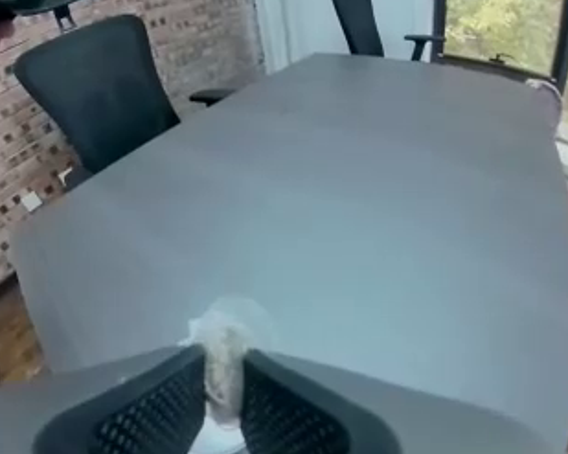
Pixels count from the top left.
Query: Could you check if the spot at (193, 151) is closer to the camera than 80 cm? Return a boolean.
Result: True
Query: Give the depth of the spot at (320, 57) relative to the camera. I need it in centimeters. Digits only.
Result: 95.5
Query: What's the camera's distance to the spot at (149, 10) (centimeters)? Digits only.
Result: 124.3
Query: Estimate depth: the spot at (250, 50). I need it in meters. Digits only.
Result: 2.045
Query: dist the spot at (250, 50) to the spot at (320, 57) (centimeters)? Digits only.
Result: 143.3
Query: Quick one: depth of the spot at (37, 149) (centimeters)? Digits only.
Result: 105.1
